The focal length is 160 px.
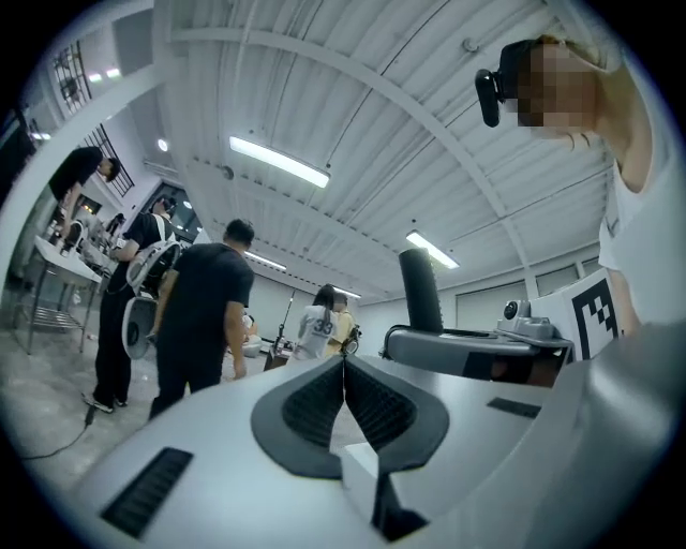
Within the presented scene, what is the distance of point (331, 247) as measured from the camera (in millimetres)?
3505

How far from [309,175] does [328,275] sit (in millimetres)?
3270

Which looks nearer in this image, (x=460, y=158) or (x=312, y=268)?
(x=460, y=158)

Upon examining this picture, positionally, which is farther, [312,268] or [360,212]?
[312,268]

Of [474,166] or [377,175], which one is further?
[377,175]

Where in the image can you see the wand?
(419,288)

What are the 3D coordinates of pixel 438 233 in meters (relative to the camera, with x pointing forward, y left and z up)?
(2.338, -1.565, 0.685)

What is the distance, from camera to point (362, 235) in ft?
9.255

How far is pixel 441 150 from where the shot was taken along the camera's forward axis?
1257 millimetres

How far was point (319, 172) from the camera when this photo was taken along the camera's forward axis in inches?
59.58

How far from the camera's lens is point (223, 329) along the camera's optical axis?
0.718 m

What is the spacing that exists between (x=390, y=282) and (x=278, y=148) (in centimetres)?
407.3

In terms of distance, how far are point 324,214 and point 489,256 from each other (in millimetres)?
3124

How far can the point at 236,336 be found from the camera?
0.695 meters

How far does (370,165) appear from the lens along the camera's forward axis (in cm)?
164.5

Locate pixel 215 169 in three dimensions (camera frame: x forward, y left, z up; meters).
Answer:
(1.908, 1.996, 1.682)

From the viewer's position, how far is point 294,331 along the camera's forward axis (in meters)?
4.983

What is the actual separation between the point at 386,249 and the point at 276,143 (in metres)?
2.449
